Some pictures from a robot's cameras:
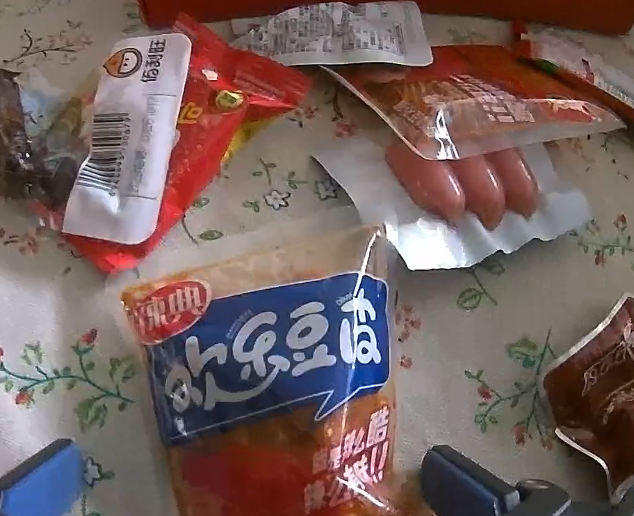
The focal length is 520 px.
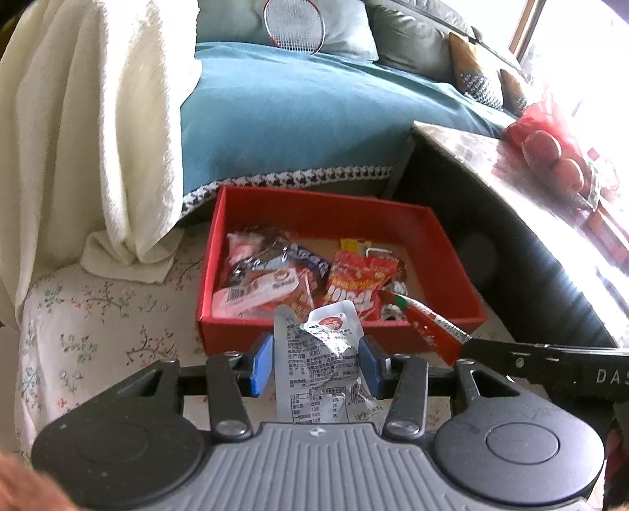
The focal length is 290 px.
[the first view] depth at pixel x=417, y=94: 184 mm
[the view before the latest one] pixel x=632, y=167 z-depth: 218 mm
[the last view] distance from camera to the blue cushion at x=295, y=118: 326 mm
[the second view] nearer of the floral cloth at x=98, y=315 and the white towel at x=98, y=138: the white towel
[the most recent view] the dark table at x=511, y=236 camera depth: 330 mm
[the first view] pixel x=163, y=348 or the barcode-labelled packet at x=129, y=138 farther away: the barcode-labelled packet at x=129, y=138
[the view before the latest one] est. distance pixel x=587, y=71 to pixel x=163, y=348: 220 mm
